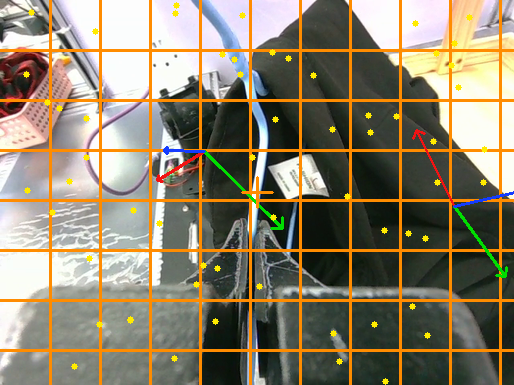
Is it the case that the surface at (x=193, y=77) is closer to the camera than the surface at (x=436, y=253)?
no

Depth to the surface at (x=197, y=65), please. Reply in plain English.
Roughly 78.9 cm from the viewpoint.

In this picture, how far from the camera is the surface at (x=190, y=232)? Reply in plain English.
Looks like 48.3 cm.

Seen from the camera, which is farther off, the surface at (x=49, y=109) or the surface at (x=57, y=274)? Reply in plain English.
The surface at (x=49, y=109) lies farther out.

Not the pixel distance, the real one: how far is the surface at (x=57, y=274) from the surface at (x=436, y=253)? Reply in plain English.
Looks like 50.4 cm.

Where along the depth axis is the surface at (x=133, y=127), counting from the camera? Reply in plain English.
Roughly 69.5 cm from the viewpoint.

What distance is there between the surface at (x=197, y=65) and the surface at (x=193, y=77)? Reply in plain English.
About 36.5 cm apart.

